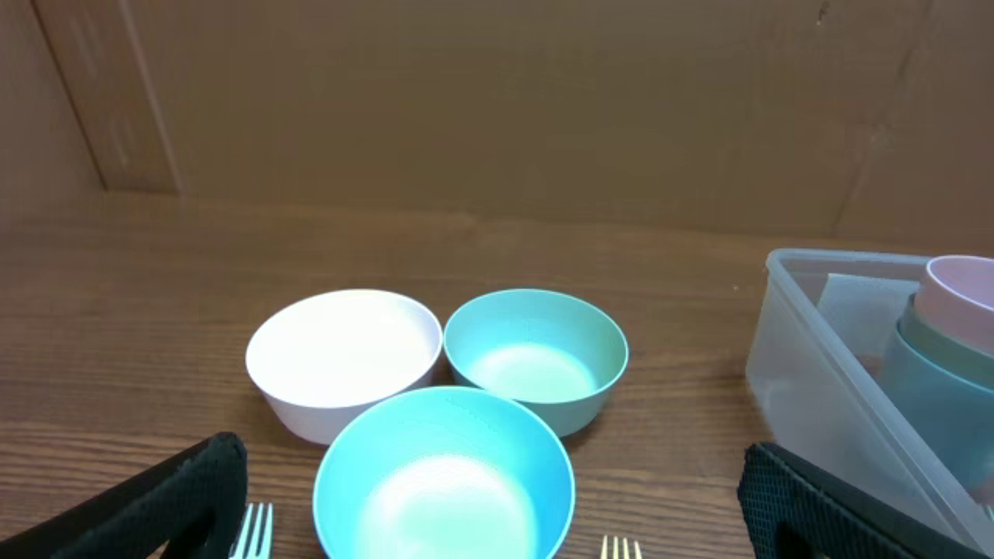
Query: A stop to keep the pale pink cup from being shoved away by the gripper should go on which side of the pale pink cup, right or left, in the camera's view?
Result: right
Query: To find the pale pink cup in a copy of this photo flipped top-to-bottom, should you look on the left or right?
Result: right
